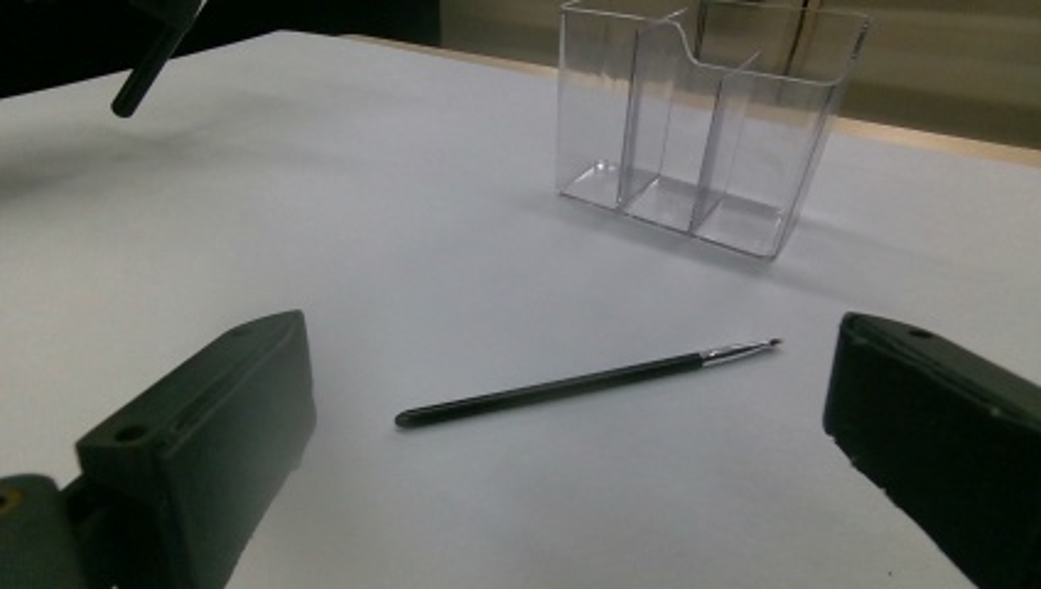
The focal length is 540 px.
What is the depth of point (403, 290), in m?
0.25
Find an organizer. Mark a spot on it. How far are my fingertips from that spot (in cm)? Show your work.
Where the fingertips would meet: pixel (561, 324), depth ≈ 11.2 cm
Organizer: pixel (703, 82), depth ≈ 23.1 cm
Ahead = object depth - fingertip depth = 23.1 - 11.2 = 11.9 cm
Right of the fingertips ≈ 7.1 cm
Down from the fingertips ≈ -9.9 cm
Total distance = sqrt(ahead^2 + right^2 + down^2) = sqrt(11.9^2 + 7.1^2 + (-9.9)^2) = 17.0 cm
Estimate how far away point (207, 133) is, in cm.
39.9
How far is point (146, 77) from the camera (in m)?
0.33
